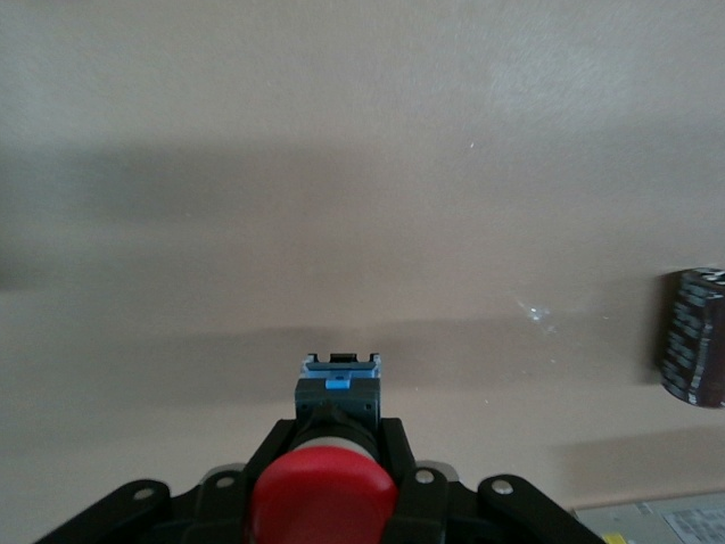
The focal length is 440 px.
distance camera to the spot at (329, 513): 9.5 cm
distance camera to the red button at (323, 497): 9.9 cm
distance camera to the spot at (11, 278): 19.7 cm
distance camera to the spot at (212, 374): 21.7 cm
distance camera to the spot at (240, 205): 19.0 cm
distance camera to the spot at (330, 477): 10.2 cm
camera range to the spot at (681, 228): 20.2 cm
